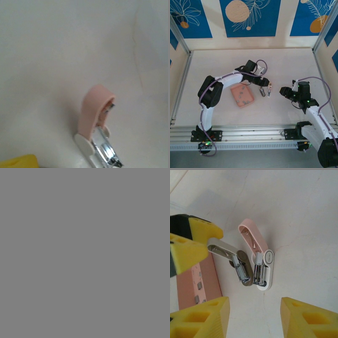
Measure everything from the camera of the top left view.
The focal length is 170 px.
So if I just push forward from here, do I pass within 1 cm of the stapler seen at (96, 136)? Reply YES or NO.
NO.
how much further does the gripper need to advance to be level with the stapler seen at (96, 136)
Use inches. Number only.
2.4
